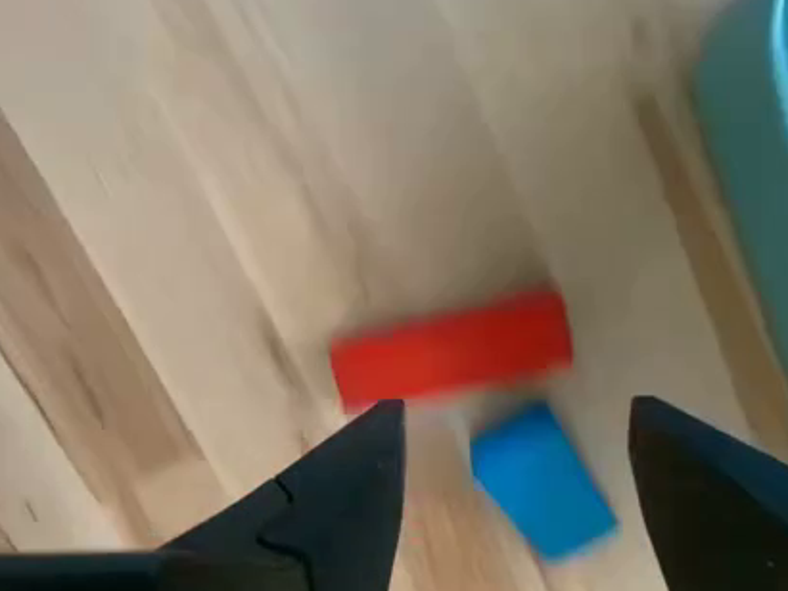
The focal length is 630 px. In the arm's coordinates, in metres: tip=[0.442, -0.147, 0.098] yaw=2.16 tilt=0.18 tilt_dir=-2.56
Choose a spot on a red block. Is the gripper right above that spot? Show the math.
Red block: pixel (453, 350)
Going straight down, the gripper lands at: (498, 327)
Error right in the image ≈ -0.014 m
Error up in the image ≈ -0.006 m
Image right, in the arm's axes = (cos(yaw), sin(yaw)) = (cos(2.16), sin(2.16)) = (-0.556, 0.831)
Image up, in the arm's axes = (-sin(yaw), cos(yaw)) = (-0.831, -0.556)
Move = error right × image right + error up × image up = -0.014 × (-0.556, 0.831) + (-0.006) × (-0.831, -0.556) = (0.013, -0.008) m
Target = tip + move = (0.442, -0.147) + (0.013, -0.008) = (0.455, -0.155) m
Distance to move = √(0.013² + (-0.008)²) = 0.015 m
Lined up (within 0.02 m)? 0.015 < 0.02, so yes
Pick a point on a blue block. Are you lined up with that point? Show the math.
Blue block: pixel (541, 472)
Going straight down, the gripper lands at: (498, 327)
Error right in the image ≈ 0.014 m
Error up in the image ≈ -0.047 m
Image right, in the arm's axes = (cos(yaw), sin(yaw)) = (cos(2.16), sin(2.16)) = (-0.556, 0.831)
Image up, in the arm's axes = (-sin(yaw), cos(yaw)) = (-0.831, -0.556)
Move = error right × image right + error up × image up = 0.014 × (-0.556, 0.831) + (-0.047) × (-0.831, -0.556) = (0.031, 0.038) m
Target = tip + move = (0.442, -0.147) + (0.031, 0.038) = (0.473, -0.109) m
Distance to move = √(0.031² + 0.038²) = 0.049 m
Lined up (within 0.02 m)? 0.049 ≥ 0.02, so no
